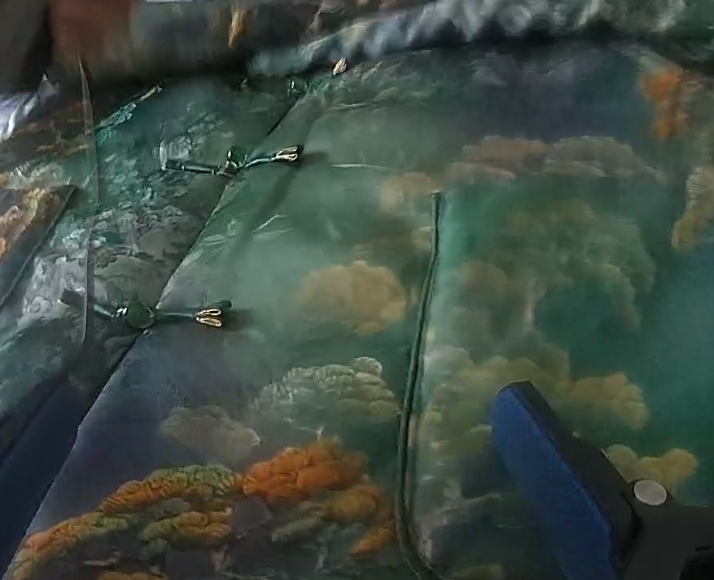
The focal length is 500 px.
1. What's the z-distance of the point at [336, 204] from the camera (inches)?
I'd say 7.3 inches.
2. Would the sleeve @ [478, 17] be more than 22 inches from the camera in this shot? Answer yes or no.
no
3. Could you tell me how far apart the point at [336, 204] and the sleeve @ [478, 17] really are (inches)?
It comes to 5.9 inches.
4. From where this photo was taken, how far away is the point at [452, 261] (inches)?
Around 6.0 inches.
